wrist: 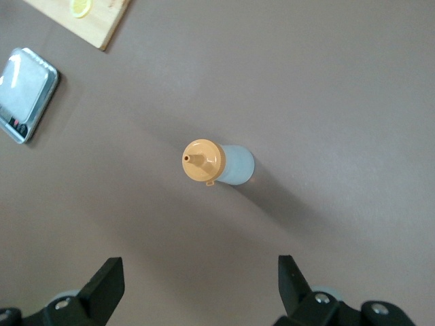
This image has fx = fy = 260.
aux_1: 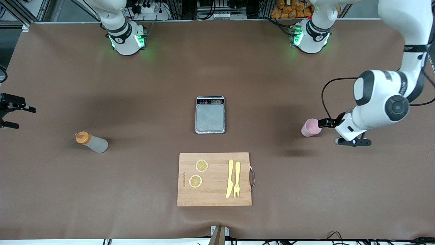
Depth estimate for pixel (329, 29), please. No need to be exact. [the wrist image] about 43 centimetres
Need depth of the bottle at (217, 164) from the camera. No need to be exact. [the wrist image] about 32 centimetres
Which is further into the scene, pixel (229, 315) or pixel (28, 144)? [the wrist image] pixel (28, 144)
